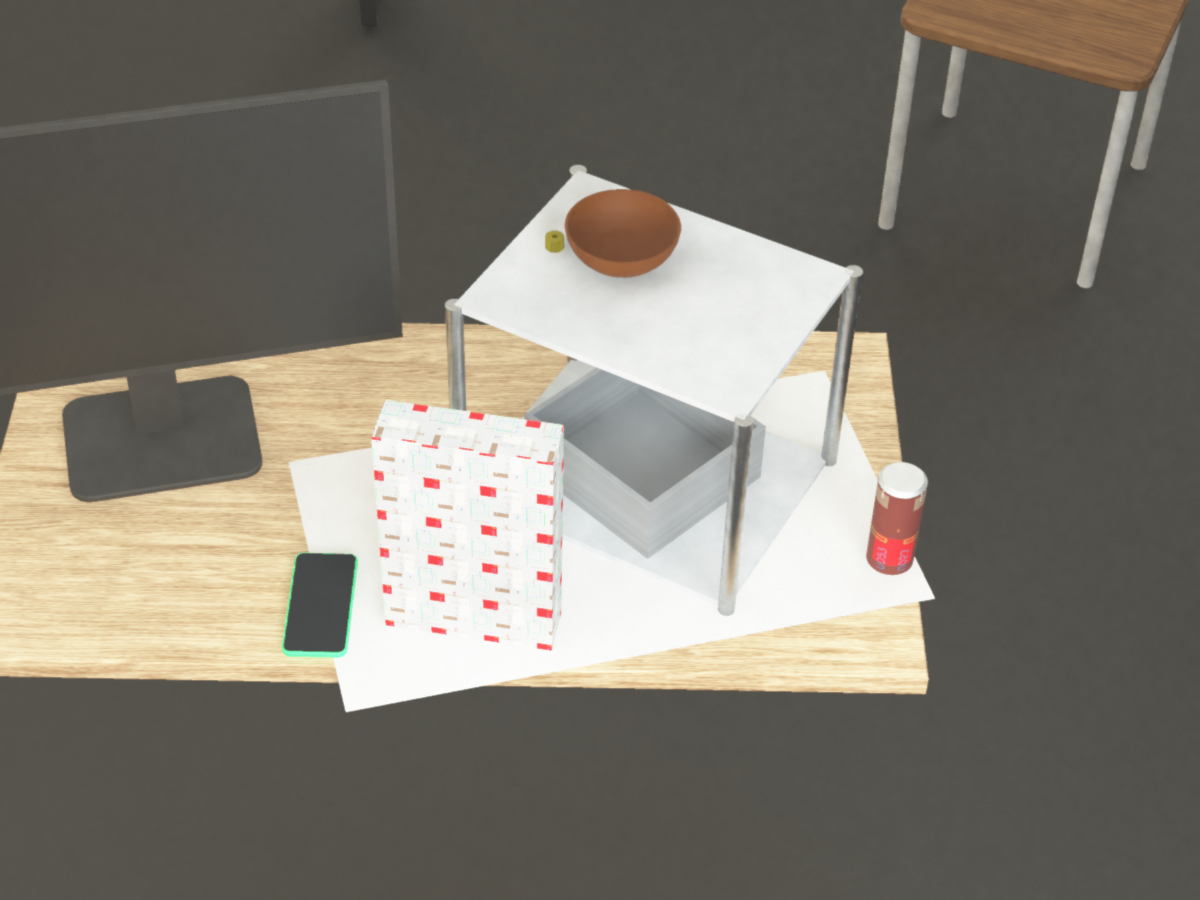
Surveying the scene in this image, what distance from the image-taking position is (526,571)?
230.1cm

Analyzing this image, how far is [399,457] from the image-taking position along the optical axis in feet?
7.264

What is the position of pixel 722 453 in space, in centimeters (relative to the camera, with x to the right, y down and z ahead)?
(13.6, 0.4, 247.4)

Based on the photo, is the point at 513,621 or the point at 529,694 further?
the point at 529,694

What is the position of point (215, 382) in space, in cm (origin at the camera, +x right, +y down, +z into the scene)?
(-45.9, -8.1, 265.5)

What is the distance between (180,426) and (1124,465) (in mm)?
1749

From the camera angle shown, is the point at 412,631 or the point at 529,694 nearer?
the point at 412,631

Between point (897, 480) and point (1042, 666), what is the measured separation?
1.101 meters

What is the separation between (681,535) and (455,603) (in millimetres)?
290

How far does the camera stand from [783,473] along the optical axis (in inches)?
101.15

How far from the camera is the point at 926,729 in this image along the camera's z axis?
10.823 feet

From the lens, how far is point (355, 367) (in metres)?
2.693

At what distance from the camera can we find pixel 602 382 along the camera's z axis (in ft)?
8.475

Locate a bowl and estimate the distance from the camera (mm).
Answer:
[622,232], 2417 mm

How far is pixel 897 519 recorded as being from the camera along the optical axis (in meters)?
2.402

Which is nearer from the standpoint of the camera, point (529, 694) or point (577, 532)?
point (577, 532)

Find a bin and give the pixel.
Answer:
[643, 457]

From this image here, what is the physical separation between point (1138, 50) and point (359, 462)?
179.3 cm

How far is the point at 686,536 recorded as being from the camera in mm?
2497
